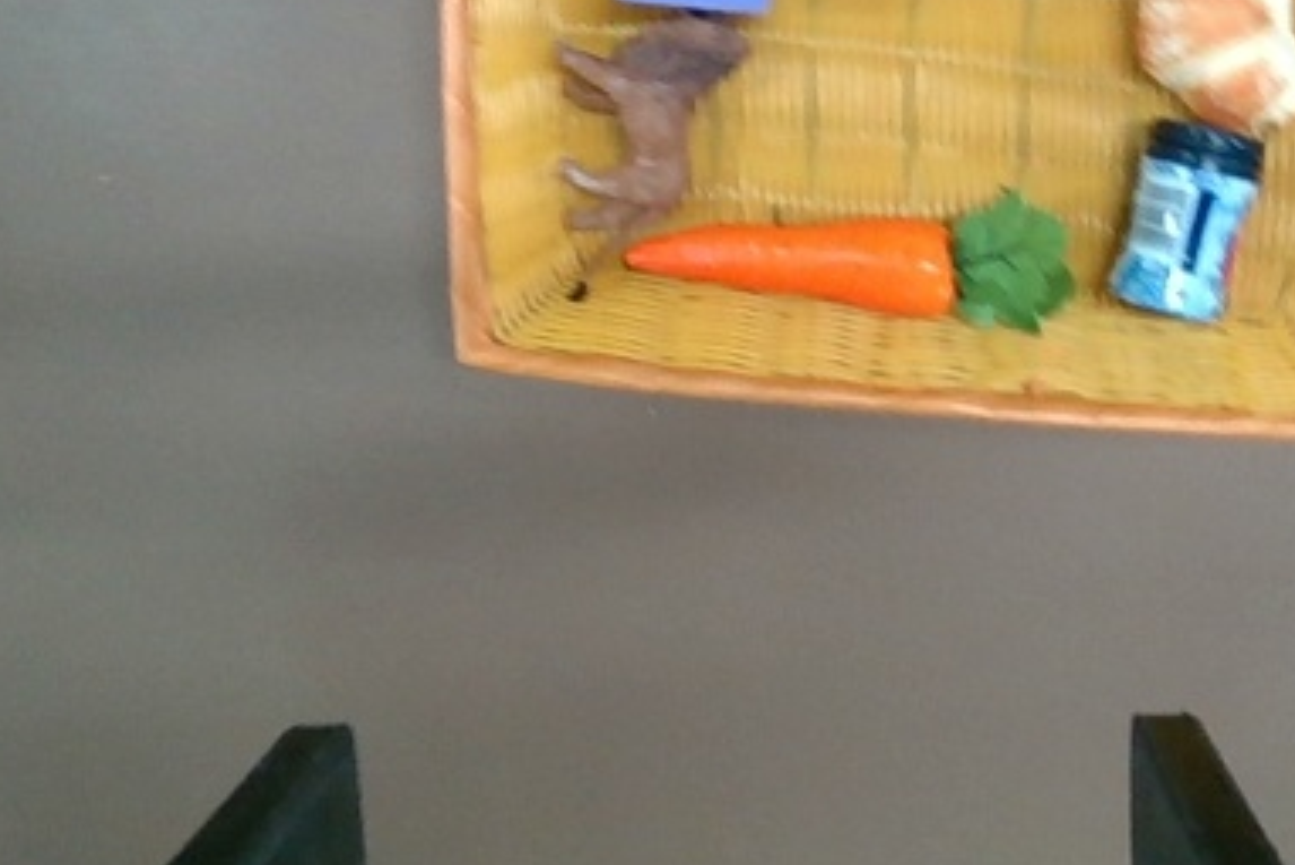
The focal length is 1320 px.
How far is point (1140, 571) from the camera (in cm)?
60.1
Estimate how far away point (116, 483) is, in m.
0.610
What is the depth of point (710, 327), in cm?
55.3
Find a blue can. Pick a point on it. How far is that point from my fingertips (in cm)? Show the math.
Where the fingertips would meet: pixel (751, 737), depth ≈ 16.4 cm
Blue can: pixel (1194, 195), depth ≈ 52.8 cm
Forward = object depth - fingertip depth = 52.8 - 16.4 = 36.4 cm
Right of the fingertips ≈ 15.5 cm
Down from the fingertips ≈ -8.6 cm
Total distance = sqrt(forward^2 + right^2 + down^2) = sqrt(36.4^2 + 15.5^2 + (-8.6)^2) = 40.5 cm
